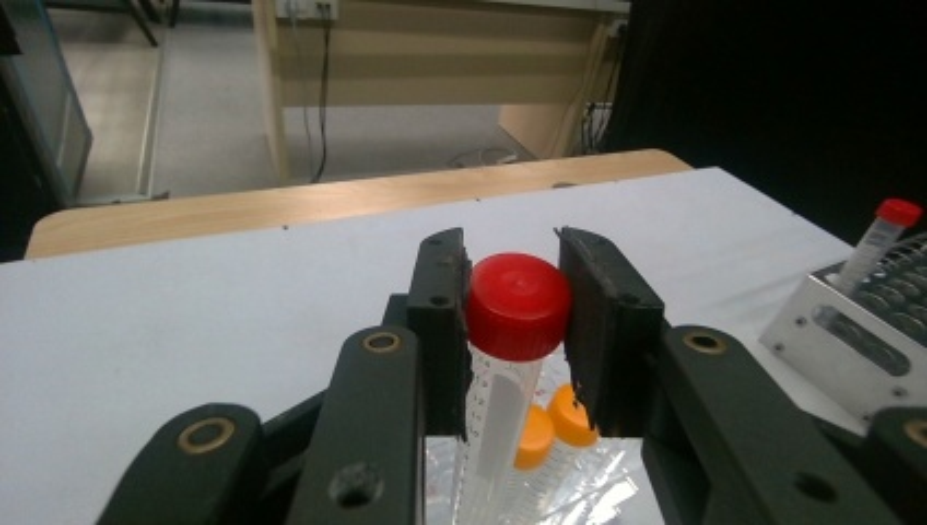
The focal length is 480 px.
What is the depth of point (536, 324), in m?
0.093
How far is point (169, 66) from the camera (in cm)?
253.2
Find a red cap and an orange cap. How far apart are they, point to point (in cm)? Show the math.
Red cap: pixel (519, 289), depth ≈ 9.7 cm
Orange cap: pixel (573, 418), depth ≈ 16.7 cm
Gap in the image plane ≈ 5.7 cm
Depth gap = 16.7 − 9.7 = 7.0 cm
Straight-line distance = √(gap in the image plane² + depth gap²) = √(5.7² + 7.0²) = 9.0 cm
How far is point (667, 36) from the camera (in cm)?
137.0
